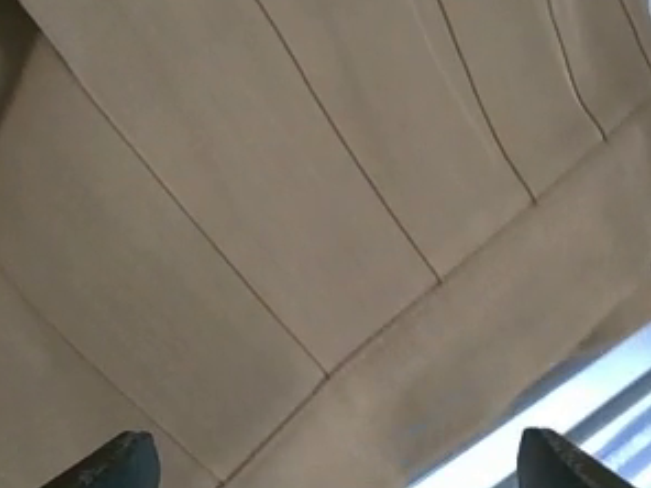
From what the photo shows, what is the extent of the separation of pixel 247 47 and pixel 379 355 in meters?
0.089

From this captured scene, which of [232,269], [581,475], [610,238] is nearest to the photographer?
[581,475]

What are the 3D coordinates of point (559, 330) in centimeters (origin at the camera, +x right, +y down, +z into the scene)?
(7.1, 2.6, 26.0)

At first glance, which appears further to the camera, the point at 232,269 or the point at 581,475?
the point at 232,269

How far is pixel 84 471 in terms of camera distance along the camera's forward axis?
0.383 ft

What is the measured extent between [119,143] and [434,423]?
0.380 feet

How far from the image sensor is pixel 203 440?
23.0 centimetres

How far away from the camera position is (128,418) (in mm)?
228

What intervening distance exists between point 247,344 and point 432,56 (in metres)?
0.098

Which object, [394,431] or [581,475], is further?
[394,431]

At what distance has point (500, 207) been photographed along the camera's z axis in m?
0.260

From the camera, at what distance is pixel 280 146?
23.1cm

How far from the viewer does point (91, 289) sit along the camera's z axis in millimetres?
222

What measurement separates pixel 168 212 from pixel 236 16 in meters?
0.053

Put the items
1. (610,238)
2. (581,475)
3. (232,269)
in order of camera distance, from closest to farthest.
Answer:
1. (581,475)
2. (232,269)
3. (610,238)

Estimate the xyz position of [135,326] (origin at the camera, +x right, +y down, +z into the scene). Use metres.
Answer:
(-0.049, 0.021, 0.224)

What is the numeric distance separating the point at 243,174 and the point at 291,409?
0.211 ft

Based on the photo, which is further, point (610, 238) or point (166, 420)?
point (610, 238)

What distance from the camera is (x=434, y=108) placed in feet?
0.830

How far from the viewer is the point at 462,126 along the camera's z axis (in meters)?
0.257

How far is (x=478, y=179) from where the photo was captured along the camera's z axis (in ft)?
0.845

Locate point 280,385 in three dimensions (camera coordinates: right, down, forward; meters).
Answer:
(-0.012, 0.038, 0.233)

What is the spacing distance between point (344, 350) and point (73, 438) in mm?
76
